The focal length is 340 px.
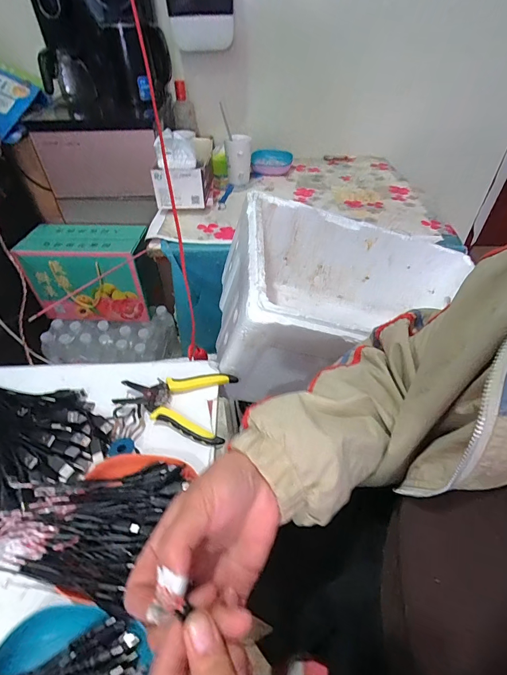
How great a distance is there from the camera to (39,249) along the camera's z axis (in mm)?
864

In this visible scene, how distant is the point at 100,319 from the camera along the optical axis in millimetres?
1023

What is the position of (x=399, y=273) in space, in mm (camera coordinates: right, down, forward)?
(331, -146, 774)

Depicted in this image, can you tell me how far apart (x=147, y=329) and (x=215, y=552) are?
84.5 cm

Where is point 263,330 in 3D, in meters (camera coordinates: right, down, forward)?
(0.013, -0.009, 0.453)

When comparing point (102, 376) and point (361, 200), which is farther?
point (361, 200)

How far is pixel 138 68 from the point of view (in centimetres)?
83.1

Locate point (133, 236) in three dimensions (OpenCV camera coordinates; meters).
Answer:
(-0.323, -0.274, 0.921)

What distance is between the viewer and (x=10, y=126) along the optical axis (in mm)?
900

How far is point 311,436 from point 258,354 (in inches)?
9.51

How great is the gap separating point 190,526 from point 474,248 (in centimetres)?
185.5

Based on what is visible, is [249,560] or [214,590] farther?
[249,560]

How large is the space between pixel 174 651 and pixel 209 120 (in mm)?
1152

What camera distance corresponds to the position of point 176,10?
0.827 m

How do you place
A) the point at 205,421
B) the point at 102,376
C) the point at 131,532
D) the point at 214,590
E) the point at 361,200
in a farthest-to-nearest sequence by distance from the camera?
the point at 361,200
the point at 102,376
the point at 205,421
the point at 131,532
the point at 214,590

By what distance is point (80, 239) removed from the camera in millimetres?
919

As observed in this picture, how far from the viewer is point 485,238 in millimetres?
1725

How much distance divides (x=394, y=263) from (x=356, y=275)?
0.084 meters

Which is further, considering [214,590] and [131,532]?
[131,532]

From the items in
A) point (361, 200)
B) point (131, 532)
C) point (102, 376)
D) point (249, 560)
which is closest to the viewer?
point (249, 560)

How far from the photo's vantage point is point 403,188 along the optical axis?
96.1 centimetres

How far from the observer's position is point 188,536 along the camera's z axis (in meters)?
0.211

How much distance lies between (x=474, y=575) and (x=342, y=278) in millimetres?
650
